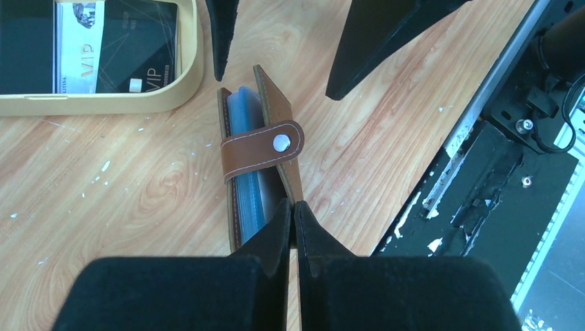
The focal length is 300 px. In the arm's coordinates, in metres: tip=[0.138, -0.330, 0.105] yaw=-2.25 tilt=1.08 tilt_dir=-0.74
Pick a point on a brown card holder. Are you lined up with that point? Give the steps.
Brown card holder: at (252, 151)
Going straight down, the gripper lands at: (283, 214)
Offset right in the picture ≈ -0.023 m
Offset up in the picture ≈ 0.027 m
Picture right, in the arm's axes = (cos(yaw), sin(yaw)) = (cos(-2.25), sin(-2.25)) = (-0.628, -0.778)
Picture up, in the arm's axes = (-sin(yaw), cos(yaw)) = (0.778, -0.628)
Move = offset right × picture right + offset up × picture up = -0.023 × (-0.628, -0.778) + 0.027 × (0.778, -0.628) = (0.035, 0.001) m
Target = tip + move = (0.138, -0.330) + (0.035, 0.001) = (0.173, -0.329) m
Length of the move = √(0.035² + 0.001²) = 0.035 m
Lined up (within 0.02 m)? 0.035 ≥ 0.02, so no
